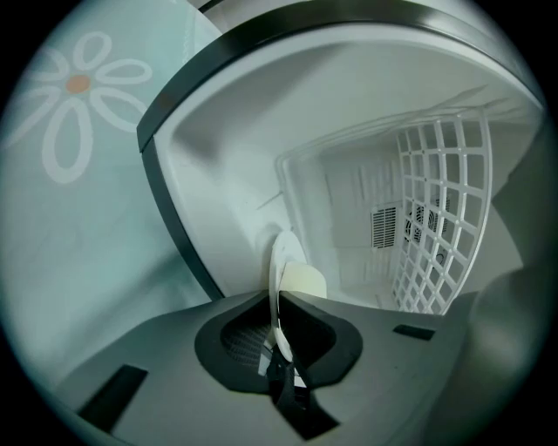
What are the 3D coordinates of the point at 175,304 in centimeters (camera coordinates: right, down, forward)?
(-8.0, 6.3, 7.7)

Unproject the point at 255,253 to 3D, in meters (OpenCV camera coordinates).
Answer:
(-0.020, 0.025, 0.106)

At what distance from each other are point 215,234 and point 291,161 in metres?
0.180

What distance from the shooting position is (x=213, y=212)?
74mm

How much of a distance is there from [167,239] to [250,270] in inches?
2.79

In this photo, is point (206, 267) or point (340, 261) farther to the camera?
point (340, 261)

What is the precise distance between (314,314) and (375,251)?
25.2 cm

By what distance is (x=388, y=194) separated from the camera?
0.630 ft

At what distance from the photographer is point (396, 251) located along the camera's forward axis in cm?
22.3

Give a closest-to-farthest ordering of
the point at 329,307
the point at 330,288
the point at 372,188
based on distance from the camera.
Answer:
the point at 329,307 → the point at 372,188 → the point at 330,288

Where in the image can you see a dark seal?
(173, 218)

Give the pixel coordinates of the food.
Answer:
[308, 281]

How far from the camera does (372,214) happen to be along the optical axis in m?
0.214

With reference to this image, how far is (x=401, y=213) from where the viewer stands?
0.194m

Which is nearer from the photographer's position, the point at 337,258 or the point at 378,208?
the point at 378,208

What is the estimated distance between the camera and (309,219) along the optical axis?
0.804 ft

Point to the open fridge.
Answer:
(227,173)

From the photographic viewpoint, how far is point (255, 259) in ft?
0.348

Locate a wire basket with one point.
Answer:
(439, 209)

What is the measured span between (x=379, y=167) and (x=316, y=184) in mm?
113

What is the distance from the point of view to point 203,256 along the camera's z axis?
70 millimetres
